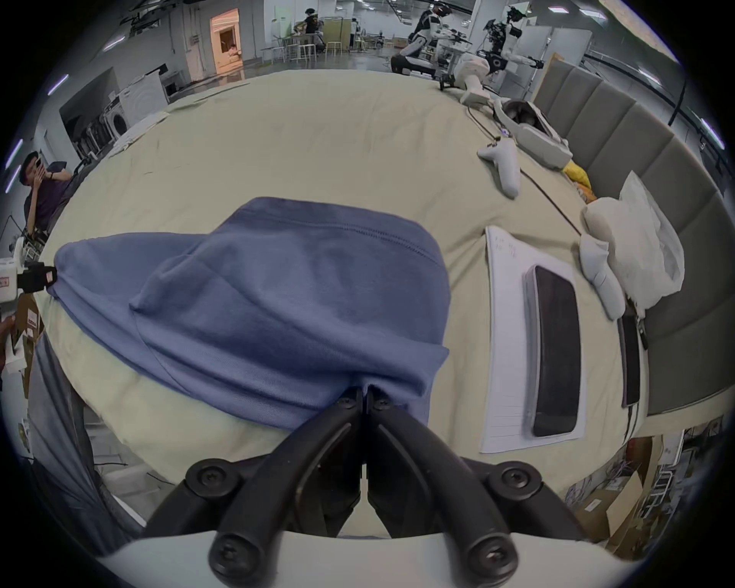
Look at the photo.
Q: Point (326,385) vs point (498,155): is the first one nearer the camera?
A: yes
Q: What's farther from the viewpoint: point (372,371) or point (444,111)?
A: Point (444,111) sits farther back.
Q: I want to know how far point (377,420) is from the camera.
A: Depth: 7.7 centimetres.
